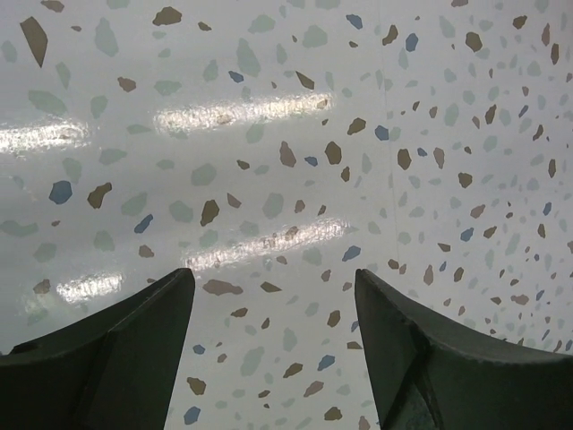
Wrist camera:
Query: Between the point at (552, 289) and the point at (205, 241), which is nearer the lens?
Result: the point at (205, 241)
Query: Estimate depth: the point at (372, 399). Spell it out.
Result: thirty-four centimetres
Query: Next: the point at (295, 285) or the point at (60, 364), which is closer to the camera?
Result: the point at (60, 364)
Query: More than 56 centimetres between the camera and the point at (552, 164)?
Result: nope
